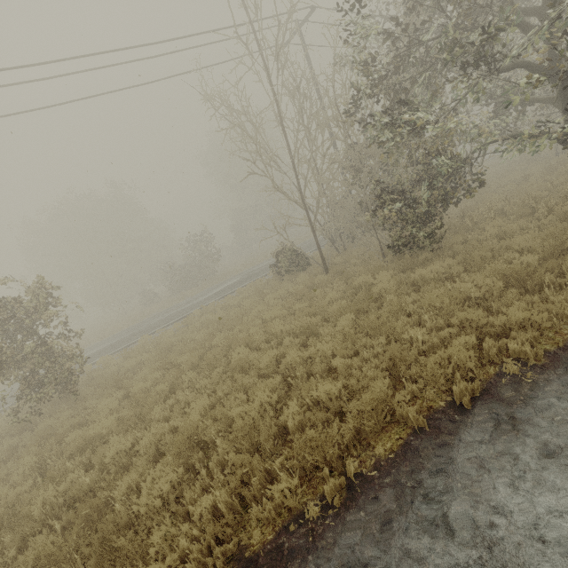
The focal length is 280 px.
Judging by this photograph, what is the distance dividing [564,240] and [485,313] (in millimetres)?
3112

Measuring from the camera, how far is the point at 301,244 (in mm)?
27891

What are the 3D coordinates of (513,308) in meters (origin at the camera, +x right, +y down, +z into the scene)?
(4.26, 0.45, 5.27)

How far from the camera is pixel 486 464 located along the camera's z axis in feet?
11.3

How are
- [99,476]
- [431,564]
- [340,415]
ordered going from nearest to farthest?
[431,564] → [340,415] → [99,476]

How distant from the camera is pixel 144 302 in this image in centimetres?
3002

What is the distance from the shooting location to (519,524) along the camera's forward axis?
2850mm

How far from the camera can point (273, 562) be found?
3324mm

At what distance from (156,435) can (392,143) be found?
9713mm

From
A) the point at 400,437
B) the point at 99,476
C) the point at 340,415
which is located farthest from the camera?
the point at 99,476

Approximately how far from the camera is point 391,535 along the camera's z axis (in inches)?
124

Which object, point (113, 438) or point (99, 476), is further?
point (113, 438)

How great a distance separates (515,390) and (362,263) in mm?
8728

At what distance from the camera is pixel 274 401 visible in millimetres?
5516

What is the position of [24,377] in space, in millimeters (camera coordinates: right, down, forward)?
(-8248, 2975, 9023)

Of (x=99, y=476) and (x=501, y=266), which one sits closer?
(x=99, y=476)

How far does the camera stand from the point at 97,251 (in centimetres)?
3422

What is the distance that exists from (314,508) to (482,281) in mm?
5624

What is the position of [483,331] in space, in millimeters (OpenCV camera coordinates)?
(3702, 882, 5277)

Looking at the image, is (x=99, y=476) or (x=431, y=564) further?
(x=99, y=476)

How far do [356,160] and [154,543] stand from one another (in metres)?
11.9

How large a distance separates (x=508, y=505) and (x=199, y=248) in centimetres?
3104

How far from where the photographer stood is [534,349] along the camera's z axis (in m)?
4.48
